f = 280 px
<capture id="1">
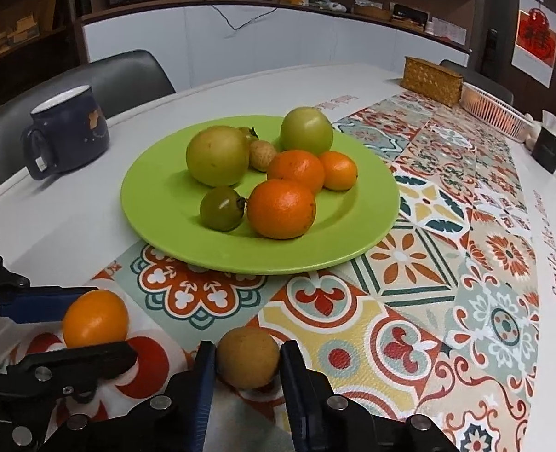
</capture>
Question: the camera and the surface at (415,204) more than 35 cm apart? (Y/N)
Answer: N.

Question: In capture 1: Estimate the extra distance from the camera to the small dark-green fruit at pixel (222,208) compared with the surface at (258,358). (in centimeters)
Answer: 7.2

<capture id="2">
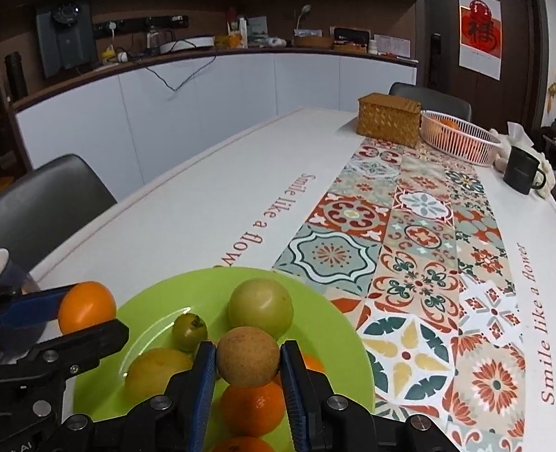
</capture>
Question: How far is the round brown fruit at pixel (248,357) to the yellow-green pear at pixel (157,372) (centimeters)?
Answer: 7.9

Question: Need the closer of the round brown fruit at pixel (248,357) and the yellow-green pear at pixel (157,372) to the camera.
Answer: round brown fruit

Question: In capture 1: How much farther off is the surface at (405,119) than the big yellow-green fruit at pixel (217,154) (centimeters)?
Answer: 23.6

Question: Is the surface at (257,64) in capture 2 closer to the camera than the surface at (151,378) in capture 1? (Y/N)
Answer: N.

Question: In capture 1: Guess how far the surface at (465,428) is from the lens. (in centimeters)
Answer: 9.8

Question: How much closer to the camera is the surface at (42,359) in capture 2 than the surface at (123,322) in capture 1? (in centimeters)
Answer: 3.8

